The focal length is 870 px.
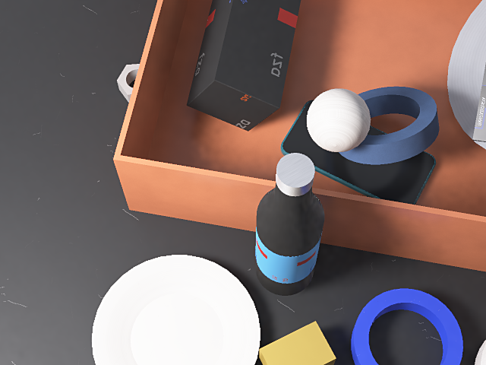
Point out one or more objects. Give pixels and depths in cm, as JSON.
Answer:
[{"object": "bottle", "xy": [288, 228], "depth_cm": 73.5}]

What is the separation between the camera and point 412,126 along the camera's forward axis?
866 mm

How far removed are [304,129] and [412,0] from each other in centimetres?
22.1

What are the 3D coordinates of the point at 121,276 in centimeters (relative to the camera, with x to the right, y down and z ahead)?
(-12.4, 9.6, 88.8)

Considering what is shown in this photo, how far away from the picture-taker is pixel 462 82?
96.6 centimetres

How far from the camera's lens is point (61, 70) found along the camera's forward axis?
0.99 metres

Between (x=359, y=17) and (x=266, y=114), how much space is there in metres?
0.20

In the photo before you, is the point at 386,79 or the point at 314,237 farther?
the point at 386,79

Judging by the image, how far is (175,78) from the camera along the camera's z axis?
0.98 m

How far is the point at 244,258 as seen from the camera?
0.90 m

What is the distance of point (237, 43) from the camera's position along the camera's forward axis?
894 millimetres

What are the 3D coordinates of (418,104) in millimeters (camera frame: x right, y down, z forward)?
(180, -80, 898)

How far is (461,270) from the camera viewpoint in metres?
0.89

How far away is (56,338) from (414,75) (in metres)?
0.48

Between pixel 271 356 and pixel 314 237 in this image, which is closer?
pixel 314 237

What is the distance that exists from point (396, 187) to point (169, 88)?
0.27 meters

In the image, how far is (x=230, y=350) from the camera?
84.7 cm
